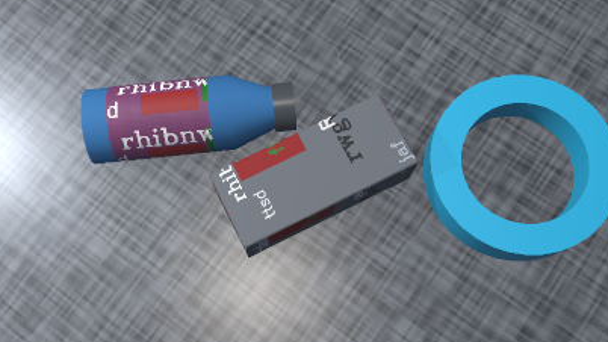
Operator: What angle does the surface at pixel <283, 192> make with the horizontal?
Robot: approximately 0°
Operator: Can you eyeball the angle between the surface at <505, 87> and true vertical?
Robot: approximately 90°
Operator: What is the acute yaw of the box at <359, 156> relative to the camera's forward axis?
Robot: approximately 59°
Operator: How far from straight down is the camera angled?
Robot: approximately 16°
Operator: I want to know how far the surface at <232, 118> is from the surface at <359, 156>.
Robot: approximately 0.08 m
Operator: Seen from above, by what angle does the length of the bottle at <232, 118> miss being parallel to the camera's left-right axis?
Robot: approximately 6°
